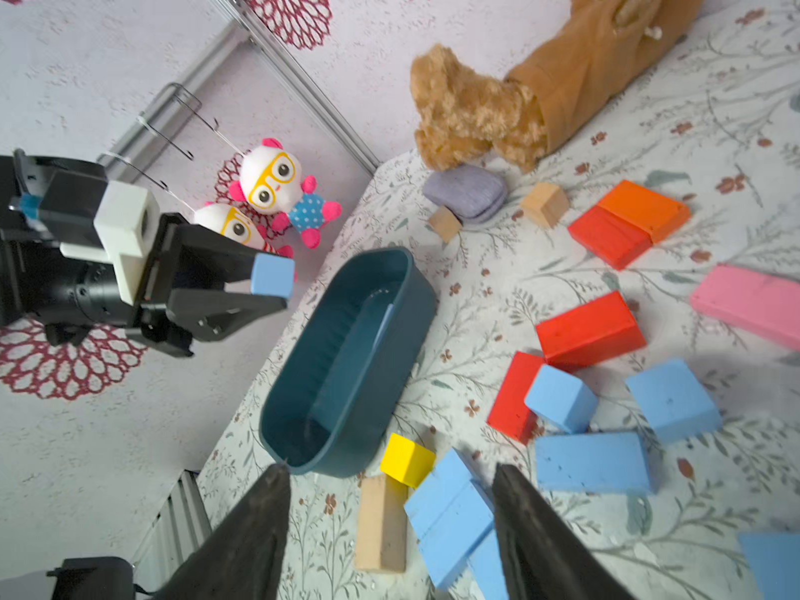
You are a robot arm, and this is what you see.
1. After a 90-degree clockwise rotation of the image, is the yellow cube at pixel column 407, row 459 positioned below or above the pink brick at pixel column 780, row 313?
Above.
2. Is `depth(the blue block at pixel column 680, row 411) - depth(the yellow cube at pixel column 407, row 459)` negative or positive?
Negative.
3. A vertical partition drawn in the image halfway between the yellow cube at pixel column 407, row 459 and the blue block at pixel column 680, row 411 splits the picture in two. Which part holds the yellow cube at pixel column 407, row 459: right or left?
Left.
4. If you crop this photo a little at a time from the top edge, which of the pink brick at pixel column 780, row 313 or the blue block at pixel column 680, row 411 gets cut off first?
The pink brick.
